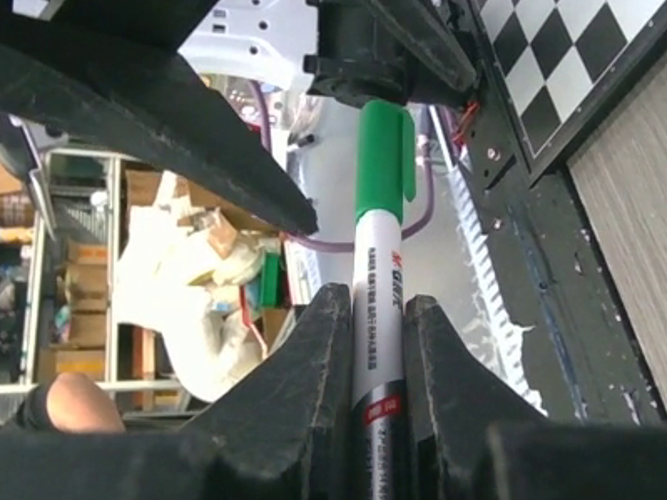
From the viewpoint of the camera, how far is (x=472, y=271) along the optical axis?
58.0cm

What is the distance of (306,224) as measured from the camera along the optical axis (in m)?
0.21

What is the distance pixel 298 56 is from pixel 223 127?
28.9cm

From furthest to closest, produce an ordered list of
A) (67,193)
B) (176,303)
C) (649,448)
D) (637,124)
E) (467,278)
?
1. (67,193)
2. (176,303)
3. (467,278)
4. (637,124)
5. (649,448)

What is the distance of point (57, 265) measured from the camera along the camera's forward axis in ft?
13.56

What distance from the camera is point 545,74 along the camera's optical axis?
0.46 meters

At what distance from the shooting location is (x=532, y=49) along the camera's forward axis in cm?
47.6

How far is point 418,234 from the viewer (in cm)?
67.3

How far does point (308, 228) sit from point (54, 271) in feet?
13.76

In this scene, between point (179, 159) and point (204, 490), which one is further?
point (179, 159)

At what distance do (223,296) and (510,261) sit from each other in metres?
2.87

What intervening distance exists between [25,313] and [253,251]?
145.0 cm

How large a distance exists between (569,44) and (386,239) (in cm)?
34.4

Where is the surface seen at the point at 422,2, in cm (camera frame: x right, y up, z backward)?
(2.4, 6.8, -19.3)

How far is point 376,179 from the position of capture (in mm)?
164

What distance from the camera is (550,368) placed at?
47.5cm

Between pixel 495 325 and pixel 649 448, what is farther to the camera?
pixel 495 325

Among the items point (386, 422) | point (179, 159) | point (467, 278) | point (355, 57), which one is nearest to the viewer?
point (386, 422)

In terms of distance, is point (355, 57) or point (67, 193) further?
point (67, 193)

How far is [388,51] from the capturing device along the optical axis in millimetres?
499

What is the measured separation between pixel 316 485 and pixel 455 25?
57.0 centimetres

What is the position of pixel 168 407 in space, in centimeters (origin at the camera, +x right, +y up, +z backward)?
(-84.5, -80.9, -387.3)

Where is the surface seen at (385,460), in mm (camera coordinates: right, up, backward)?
(8, -31, -108)
